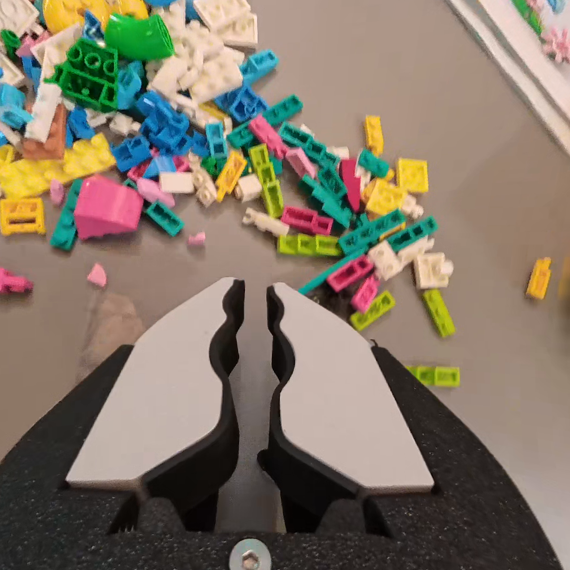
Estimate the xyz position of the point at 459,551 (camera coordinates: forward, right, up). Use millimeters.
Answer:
(54, 26, -40)

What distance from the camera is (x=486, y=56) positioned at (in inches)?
9.41

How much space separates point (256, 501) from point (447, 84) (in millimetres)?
244

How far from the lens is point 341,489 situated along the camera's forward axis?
0.062 m

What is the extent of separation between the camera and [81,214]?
147mm

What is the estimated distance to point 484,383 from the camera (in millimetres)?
190

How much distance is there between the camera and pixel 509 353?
198 millimetres

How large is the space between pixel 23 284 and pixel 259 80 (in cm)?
15.1

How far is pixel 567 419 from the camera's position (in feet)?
0.651

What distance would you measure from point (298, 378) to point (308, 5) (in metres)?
0.218

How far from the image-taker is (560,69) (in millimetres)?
245

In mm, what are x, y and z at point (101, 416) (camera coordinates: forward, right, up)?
(69, -38, -27)

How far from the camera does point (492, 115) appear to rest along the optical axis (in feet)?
0.755

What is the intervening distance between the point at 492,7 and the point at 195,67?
18.8 centimetres

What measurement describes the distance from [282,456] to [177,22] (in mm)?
198

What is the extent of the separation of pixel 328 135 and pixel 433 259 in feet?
0.277

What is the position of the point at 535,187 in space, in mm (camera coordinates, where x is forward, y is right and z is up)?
(227, 141, 54)

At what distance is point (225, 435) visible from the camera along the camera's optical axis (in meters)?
0.069
